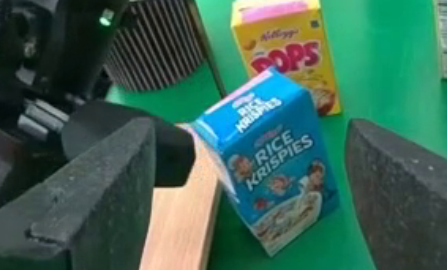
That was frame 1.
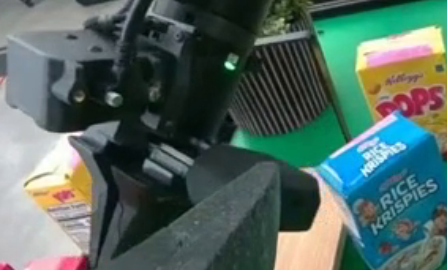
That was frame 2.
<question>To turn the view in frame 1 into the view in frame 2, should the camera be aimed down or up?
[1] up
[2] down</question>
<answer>[1] up</answer>
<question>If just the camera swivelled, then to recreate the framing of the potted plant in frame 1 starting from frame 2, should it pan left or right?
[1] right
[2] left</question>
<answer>[1] right</answer>
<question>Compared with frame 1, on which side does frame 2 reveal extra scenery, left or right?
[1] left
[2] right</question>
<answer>[1] left</answer>
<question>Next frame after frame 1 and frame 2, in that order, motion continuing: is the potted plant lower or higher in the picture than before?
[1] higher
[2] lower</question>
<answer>[2] lower</answer>
